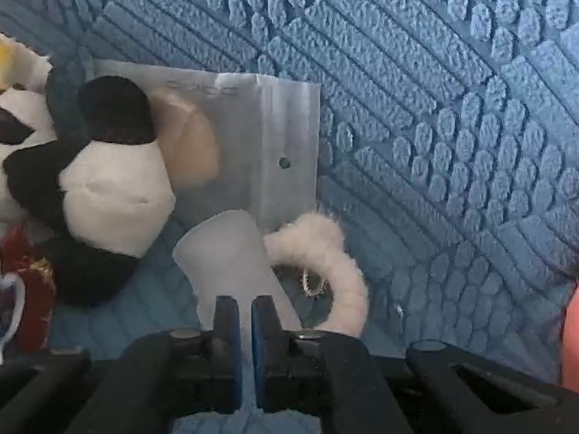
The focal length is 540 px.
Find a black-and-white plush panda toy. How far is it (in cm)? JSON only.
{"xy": [100, 190], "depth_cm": 22.7}
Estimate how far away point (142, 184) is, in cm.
23.2
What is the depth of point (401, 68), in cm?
19.0
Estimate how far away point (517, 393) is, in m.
0.069
